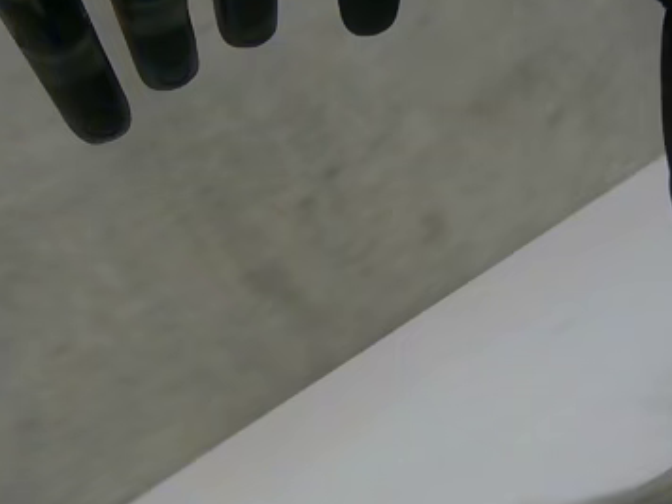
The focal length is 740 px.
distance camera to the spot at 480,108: 800mm
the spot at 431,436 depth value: 459mm
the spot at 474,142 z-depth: 793mm
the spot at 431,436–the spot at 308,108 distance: 375mm
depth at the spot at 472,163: 791mm
